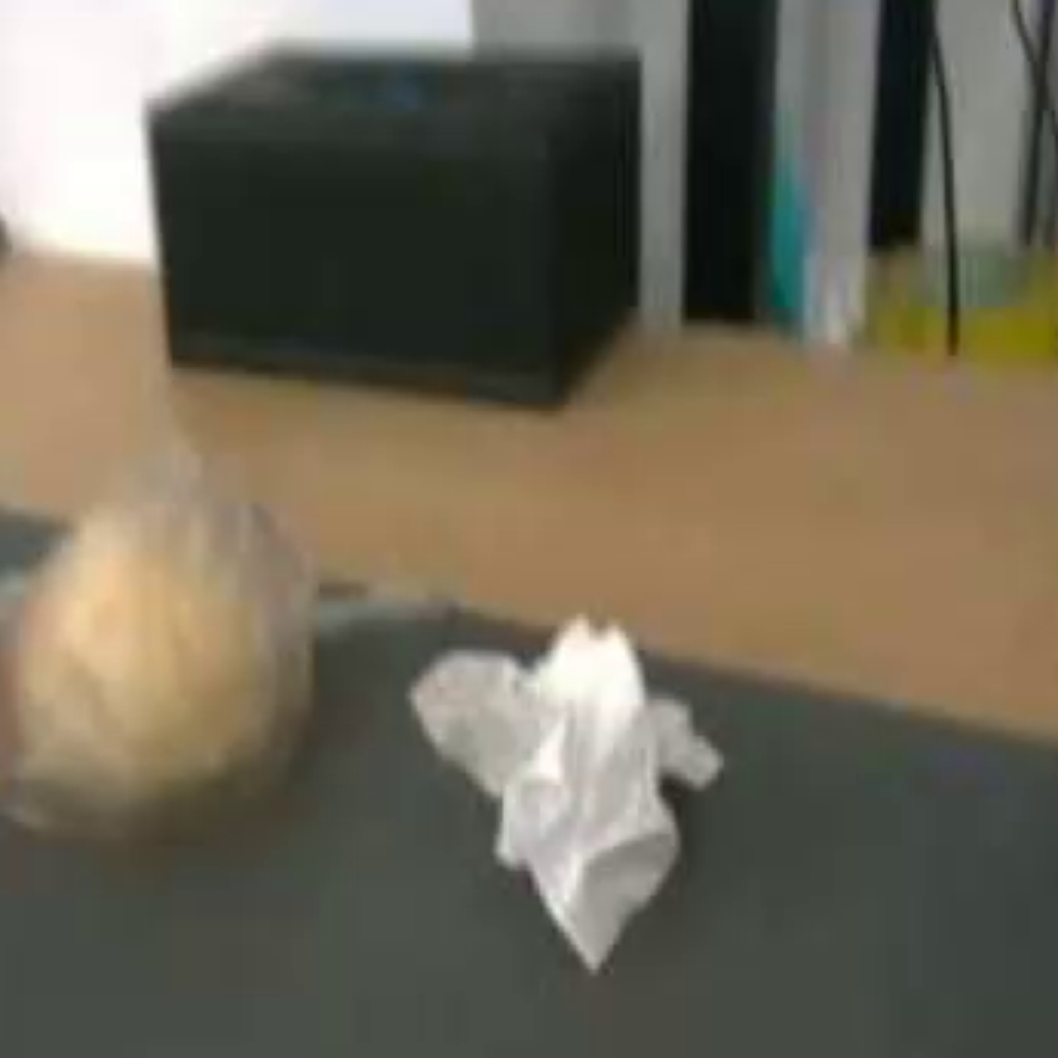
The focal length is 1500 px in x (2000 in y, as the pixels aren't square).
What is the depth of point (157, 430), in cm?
67.2
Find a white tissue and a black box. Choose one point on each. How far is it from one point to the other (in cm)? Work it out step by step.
White tissue: at (568, 737), depth ~ 38.2 cm
Black box: at (415, 222), depth ~ 64.4 cm
Difference across the image ~ 15.5 cm
Depth difference = 64.4 - 38.2 = 26.2 cm
Distance = sqrt(difference across the image**2 + depth difference**2) = sqrt(15.5**2 + 26.2**2) = 30.4 cm
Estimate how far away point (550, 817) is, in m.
0.378
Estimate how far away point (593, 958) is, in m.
0.365
